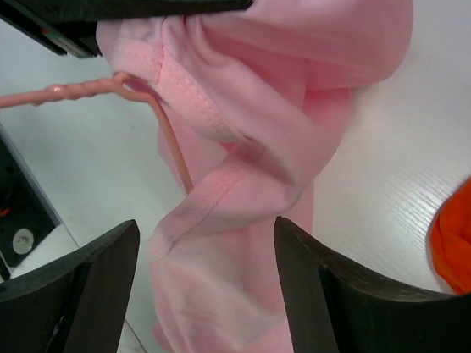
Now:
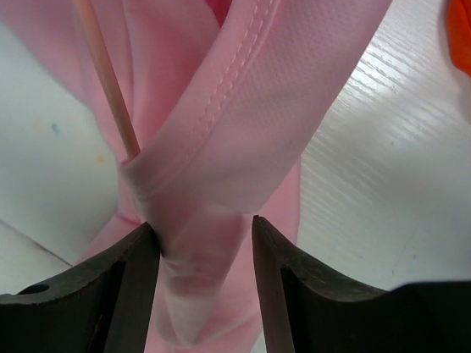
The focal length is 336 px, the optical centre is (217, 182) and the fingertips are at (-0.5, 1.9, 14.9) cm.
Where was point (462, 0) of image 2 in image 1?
[439, 231]
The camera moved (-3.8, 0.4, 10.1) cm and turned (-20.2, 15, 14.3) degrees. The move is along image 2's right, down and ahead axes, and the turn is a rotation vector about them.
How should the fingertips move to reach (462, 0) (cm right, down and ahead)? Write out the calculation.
Match in image 1: (439, 231)
Lens distortion: small
With the camera's turn undone = (439, 231) rotated by (20.2, -15, -14.3) degrees = (325, 71)
Parallax in x = 325 − 462 = -137 px
Pixels from centre = 325 − 217 = 108 px
Depth = (focal length × move right − pixels from centre × move ahead) / parallax = (336 × (-3.8) − 108 × 10.1) / (-137) = (-1276.8 − 1090.8) / (-137) = -2367.6 / (-137) = 17.3 cm
Right of the camera ≈ 12.8 cm
Down from the camera ≈ -9.5 cm
Offset = (right, down, depth) − fingertips = (12.8, -9.5, 17.3) − (-0.5, 1.9, 14.9) = (13.3, -11.4, 2.4) cm
Is that point where the fingertips would close? no
